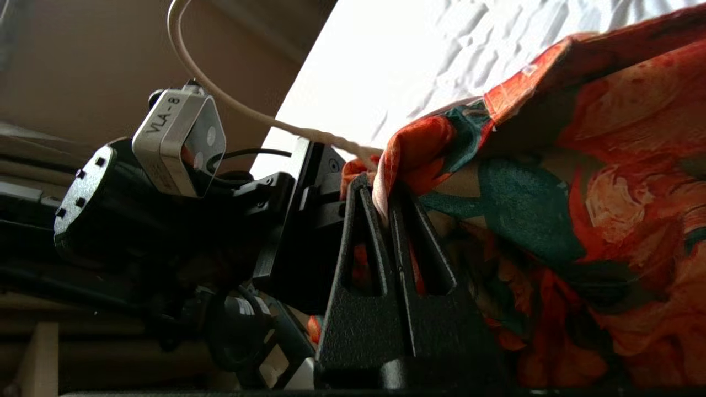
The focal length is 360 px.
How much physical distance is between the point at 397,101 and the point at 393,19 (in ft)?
0.554

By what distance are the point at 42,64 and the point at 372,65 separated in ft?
3.200

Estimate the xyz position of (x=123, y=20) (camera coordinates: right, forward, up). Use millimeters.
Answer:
(-699, 1072, 542)

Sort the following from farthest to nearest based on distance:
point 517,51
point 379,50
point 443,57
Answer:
point 379,50 → point 443,57 → point 517,51

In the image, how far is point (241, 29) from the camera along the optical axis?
139.4 cm

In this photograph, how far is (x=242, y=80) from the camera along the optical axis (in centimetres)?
146.8

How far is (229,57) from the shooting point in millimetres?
1409

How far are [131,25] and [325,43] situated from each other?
750 millimetres

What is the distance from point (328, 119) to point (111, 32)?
865 mm

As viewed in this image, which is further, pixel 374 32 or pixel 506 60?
pixel 374 32

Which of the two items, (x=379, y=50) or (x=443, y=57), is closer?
(x=443, y=57)

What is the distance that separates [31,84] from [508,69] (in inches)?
49.35

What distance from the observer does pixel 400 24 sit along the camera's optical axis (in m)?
0.601

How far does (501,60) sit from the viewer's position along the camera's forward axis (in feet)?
1.514

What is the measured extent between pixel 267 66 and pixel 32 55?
76.2cm

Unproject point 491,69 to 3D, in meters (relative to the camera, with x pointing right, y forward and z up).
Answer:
(0.183, 0.468, 0.171)

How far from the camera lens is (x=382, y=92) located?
0.586 m

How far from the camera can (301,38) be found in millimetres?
1531

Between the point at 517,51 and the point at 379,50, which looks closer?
the point at 517,51

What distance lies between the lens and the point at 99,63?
1.078 metres

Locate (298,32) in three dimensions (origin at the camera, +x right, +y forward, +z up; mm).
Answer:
(-237, 1513, 709)

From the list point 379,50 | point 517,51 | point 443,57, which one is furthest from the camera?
point 379,50

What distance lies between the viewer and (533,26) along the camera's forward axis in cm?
44.3
